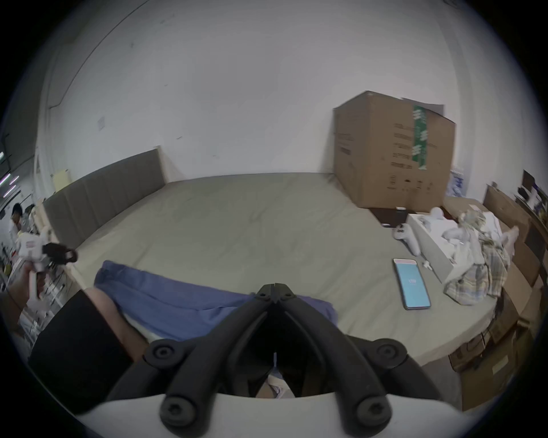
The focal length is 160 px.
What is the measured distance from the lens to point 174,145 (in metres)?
1.19

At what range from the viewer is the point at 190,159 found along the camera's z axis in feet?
4.11

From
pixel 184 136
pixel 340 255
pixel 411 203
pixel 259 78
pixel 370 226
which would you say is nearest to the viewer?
pixel 340 255

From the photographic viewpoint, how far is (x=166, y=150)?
1.22m

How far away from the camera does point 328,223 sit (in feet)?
1.84

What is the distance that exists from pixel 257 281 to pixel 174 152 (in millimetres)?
1441

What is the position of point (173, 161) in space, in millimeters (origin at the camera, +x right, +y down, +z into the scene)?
(-932, -539, 1268)

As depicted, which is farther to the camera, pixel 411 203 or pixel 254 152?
pixel 254 152

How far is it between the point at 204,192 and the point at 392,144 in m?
1.02

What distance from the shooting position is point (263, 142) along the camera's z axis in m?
1.14

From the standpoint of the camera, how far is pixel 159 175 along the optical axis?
1222 mm

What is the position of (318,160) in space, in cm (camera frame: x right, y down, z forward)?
(34.0, -45.0, 115.7)

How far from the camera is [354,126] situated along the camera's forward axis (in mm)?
636

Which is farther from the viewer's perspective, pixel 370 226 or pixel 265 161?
pixel 265 161

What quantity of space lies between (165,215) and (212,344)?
0.83 m

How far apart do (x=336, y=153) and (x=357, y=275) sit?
95.0 centimetres

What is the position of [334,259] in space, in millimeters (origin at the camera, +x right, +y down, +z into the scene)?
(161, 108, 403)

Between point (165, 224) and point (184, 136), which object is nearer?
point (165, 224)

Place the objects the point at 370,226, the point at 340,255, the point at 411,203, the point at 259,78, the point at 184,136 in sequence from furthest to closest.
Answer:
the point at 184,136
the point at 259,78
the point at 411,203
the point at 370,226
the point at 340,255

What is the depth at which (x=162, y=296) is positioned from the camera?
0.971ft

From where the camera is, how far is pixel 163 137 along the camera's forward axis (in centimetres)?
115.1

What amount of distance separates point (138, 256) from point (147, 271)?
4.68 inches

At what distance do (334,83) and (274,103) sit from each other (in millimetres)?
472
